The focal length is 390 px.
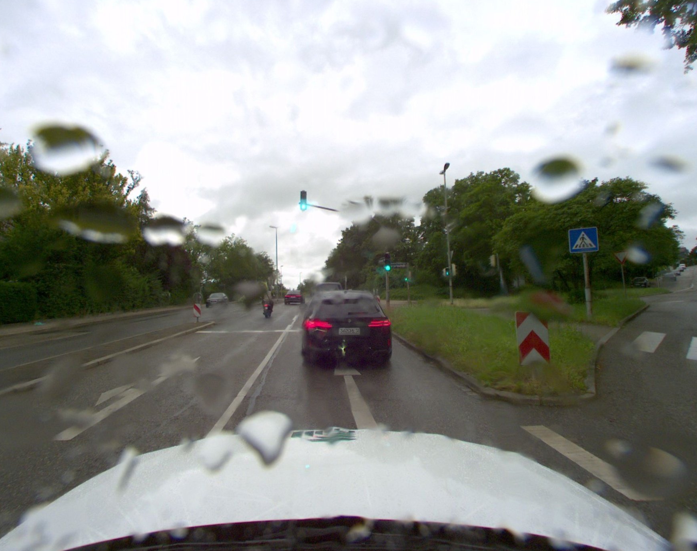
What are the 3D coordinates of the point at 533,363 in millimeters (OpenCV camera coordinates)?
(2580, 1230, 5686)

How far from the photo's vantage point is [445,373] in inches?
278

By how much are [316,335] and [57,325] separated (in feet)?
58.7

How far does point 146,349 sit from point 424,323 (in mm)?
7807

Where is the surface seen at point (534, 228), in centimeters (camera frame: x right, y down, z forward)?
(758, -191, 1672)

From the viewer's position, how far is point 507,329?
19.3 ft

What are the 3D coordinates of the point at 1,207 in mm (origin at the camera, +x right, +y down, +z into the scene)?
(-20154, -3909, 20980)

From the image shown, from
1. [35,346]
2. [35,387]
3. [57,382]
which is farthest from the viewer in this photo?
[35,346]

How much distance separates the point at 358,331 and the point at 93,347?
8.29 meters

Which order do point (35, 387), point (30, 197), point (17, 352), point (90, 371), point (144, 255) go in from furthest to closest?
point (144, 255) > point (30, 197) > point (17, 352) > point (90, 371) > point (35, 387)

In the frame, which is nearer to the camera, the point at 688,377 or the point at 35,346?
the point at 688,377

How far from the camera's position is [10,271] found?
18.6m

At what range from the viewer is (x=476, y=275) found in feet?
163

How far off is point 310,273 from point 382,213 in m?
52.6

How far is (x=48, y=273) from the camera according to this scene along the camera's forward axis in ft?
65.2

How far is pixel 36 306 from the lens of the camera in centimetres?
1929

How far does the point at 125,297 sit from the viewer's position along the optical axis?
92.3 ft

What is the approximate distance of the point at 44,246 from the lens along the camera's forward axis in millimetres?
19670

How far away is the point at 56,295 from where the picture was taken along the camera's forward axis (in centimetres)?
2021

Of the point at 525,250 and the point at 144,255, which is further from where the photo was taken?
the point at 144,255

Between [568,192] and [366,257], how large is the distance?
47.5 metres

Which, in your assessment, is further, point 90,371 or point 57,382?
point 90,371

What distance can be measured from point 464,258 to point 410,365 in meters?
37.8
